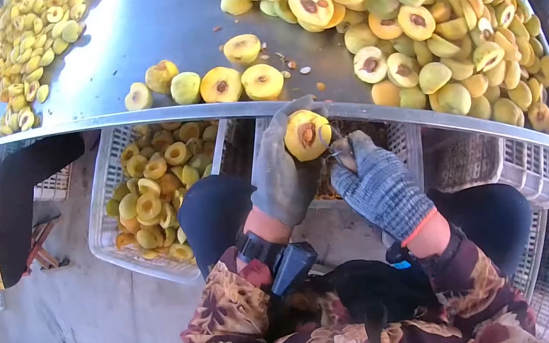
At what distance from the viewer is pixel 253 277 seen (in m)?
0.302

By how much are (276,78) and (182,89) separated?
14.9 cm

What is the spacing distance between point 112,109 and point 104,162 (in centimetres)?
21.2

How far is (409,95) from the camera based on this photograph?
0.377 meters

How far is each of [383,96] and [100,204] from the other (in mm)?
704

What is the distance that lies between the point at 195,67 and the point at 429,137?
71.5 cm

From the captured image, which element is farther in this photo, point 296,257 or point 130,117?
point 130,117

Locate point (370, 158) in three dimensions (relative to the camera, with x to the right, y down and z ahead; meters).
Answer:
(0.102, -0.014, 0.273)

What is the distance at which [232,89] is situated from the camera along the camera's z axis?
0.409 metres

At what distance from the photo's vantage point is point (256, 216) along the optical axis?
31.4 cm

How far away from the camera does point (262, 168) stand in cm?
30.2

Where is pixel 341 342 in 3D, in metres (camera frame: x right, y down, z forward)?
(0.068, 0.165, 0.220)

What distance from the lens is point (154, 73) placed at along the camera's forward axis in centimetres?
40.7

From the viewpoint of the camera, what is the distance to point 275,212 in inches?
11.80

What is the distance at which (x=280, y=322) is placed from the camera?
33.6 centimetres

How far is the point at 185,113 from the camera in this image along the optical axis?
404 mm

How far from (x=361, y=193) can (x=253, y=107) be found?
0.675 ft

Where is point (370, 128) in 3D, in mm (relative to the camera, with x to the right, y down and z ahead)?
(293, -133, 782)

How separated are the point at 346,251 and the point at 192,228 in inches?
20.43
